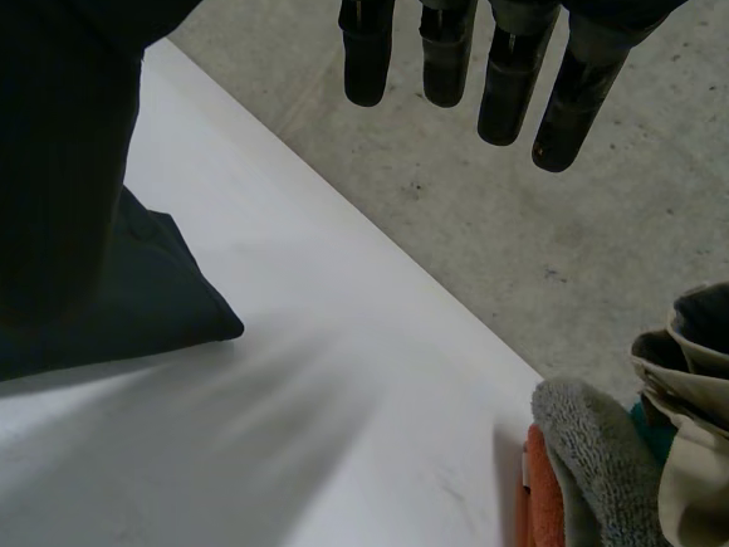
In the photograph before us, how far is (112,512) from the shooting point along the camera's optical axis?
0.16m

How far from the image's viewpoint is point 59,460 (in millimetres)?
159

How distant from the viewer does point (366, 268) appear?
1.687 ft

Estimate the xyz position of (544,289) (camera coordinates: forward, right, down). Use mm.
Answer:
(639, 230, 21)

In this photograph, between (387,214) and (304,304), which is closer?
(304,304)

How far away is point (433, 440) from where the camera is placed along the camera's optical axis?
1.081ft

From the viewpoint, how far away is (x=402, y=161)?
667 mm

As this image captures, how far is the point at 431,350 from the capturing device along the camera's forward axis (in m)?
0.46

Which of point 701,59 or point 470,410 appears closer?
point 470,410

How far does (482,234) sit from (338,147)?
230 mm

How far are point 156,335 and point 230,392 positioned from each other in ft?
0.15

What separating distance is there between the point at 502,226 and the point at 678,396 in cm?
42.4

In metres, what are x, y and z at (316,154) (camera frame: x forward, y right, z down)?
(0.703, -0.069, -0.169)

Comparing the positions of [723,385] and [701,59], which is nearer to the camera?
[723,385]

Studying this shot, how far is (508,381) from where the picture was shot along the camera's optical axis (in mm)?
536

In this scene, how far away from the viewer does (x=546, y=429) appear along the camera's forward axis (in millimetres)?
309
